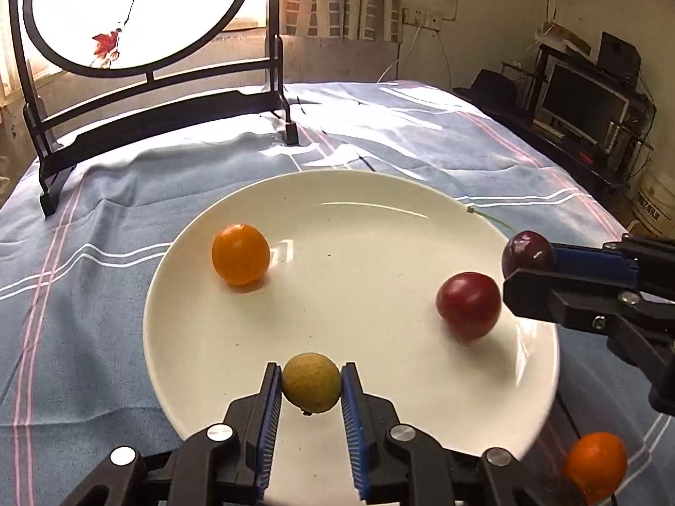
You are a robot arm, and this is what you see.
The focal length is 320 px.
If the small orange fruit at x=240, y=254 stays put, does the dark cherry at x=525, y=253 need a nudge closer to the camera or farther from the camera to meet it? Farther
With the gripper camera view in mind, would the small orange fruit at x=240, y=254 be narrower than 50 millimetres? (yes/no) Yes
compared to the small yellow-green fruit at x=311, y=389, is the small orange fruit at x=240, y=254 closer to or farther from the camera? Farther
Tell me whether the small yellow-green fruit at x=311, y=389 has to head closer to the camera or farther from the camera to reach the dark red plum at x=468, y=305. Farther
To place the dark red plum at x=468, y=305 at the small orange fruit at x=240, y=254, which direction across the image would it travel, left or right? Left
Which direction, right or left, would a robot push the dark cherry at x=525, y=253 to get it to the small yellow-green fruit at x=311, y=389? Left
